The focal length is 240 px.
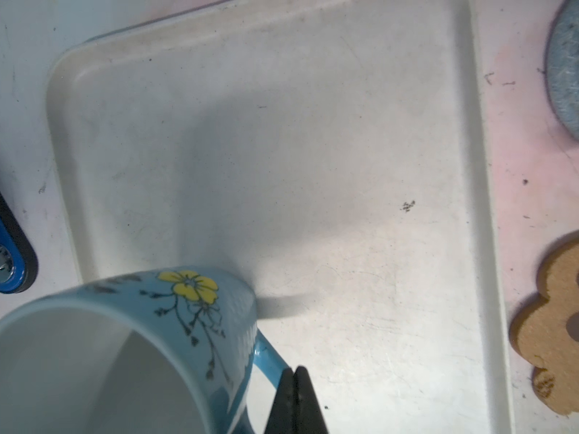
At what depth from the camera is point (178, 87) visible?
171mm

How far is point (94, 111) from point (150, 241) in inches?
3.64

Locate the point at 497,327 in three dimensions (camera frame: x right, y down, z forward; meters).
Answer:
(0.133, 0.066, 0.149)

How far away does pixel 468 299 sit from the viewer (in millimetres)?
151

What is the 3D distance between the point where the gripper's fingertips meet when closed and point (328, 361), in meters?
0.09

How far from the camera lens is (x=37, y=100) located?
0.19 m

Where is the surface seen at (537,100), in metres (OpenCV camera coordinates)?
(0.147, -0.064, 0.149)

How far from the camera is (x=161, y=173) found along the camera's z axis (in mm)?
173

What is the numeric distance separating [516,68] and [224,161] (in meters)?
0.19

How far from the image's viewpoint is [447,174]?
0.15 meters

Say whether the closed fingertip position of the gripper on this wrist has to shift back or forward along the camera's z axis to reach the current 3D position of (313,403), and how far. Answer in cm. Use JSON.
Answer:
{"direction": "back", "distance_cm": 2.0}

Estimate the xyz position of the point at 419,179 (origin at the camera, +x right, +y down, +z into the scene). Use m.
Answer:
(0.081, -0.021, 0.154)

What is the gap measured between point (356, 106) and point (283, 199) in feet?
0.23

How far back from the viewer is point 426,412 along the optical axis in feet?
0.51

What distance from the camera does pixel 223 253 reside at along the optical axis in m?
0.17

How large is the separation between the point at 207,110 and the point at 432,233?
0.17 metres

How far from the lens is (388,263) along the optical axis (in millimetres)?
156

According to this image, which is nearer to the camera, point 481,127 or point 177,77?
point 481,127

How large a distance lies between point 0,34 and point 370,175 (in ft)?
0.91

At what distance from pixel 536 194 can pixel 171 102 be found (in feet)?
0.79

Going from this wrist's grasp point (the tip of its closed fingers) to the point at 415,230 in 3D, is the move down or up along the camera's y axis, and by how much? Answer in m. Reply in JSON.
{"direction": "up", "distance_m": 0.049}

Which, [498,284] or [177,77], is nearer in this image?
[498,284]

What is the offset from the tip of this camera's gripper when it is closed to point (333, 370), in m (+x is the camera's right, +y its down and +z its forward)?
(0.030, 0.042, 0.072)

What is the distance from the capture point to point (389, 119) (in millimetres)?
156
